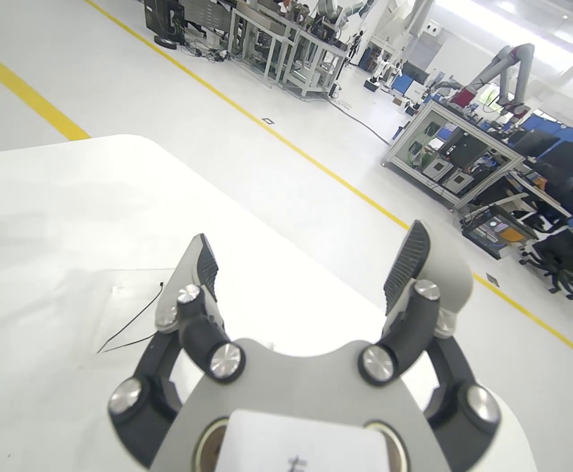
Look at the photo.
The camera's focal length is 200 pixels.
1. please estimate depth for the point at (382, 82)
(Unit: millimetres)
Approx. 5497 millimetres.
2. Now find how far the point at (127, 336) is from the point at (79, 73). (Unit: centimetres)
Approx. 248.0 centimetres.
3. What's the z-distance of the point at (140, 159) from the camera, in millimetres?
Approx. 433 millimetres.
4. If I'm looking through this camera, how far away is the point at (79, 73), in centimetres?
Approx. 159.7 centimetres.
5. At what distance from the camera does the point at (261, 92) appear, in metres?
Approx. 2.919 metres.
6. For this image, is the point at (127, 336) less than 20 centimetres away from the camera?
No.
